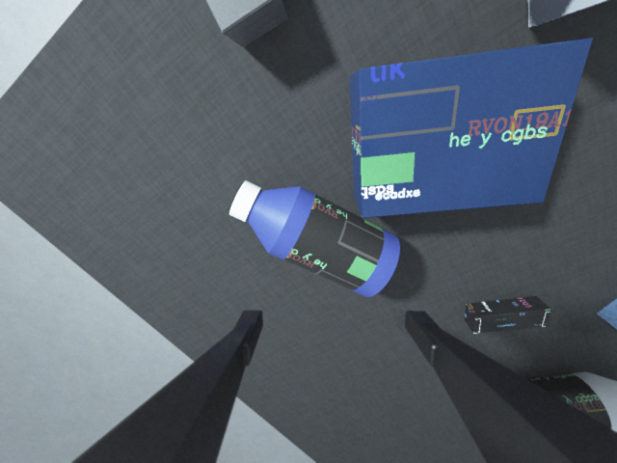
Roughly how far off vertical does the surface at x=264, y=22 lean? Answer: 0 deg
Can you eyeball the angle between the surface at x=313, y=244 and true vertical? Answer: 79 deg
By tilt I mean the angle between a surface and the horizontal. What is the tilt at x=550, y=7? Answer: 90 deg
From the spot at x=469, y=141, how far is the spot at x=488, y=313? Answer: 192 millimetres
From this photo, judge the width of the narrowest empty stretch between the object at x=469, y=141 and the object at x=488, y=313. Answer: 132 millimetres
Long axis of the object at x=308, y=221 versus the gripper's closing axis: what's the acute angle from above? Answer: 27 deg
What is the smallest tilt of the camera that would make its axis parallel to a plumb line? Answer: 27 deg
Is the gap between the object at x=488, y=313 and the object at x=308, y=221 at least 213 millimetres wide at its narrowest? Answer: No
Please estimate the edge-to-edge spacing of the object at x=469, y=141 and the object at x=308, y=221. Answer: 8 millimetres
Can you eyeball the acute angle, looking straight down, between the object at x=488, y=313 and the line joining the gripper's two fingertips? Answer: 11 deg
